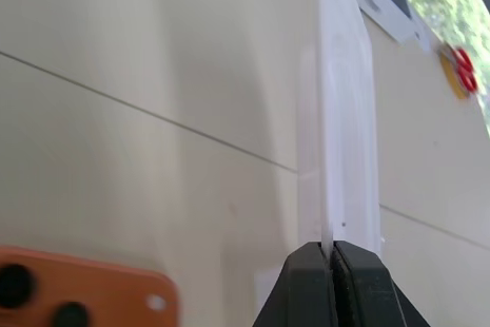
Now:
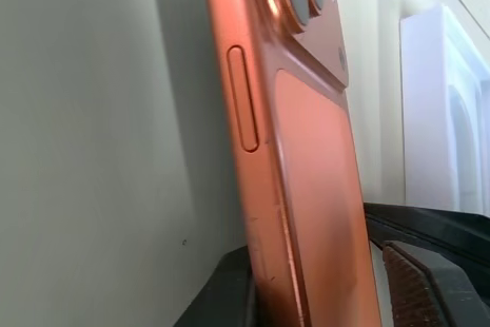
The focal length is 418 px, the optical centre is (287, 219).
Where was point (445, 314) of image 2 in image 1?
on the gripper
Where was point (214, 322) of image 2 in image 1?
on the gripper
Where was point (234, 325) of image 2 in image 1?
on the gripper
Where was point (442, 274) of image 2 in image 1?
on the gripper
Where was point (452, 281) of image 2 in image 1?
on the gripper
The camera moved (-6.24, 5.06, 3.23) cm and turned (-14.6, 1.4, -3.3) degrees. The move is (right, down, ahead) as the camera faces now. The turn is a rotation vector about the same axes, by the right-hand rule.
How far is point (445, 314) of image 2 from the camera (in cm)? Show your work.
Same point in image 1: it moves with the camera, so can't triangulate
Estimated depth ~ 6.5 cm
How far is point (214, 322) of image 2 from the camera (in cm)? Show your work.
Same point in image 1: it moves with the camera, so can't triangulate
Estimated depth ~ 6.3 cm
